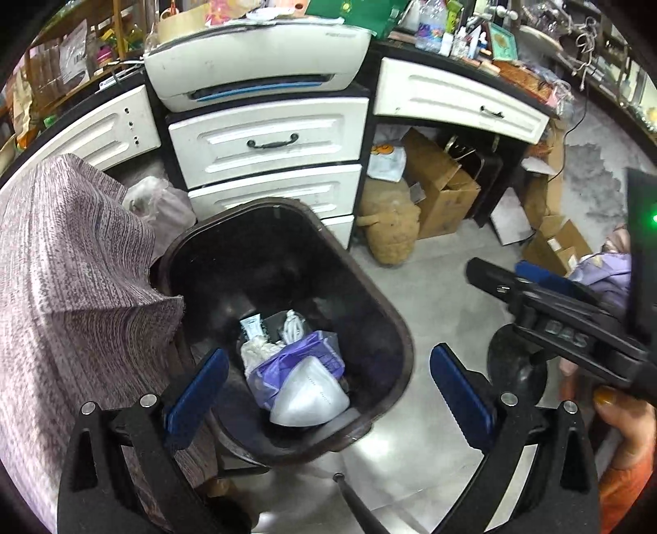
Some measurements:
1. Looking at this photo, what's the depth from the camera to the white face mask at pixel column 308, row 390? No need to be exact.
14 inches
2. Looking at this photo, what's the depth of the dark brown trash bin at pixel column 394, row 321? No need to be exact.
9 inches
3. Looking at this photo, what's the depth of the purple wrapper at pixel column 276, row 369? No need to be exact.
15 inches
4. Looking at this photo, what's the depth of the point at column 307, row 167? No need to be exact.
23 inches
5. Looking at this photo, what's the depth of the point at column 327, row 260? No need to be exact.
12 inches
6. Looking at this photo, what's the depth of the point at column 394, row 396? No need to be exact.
8 inches
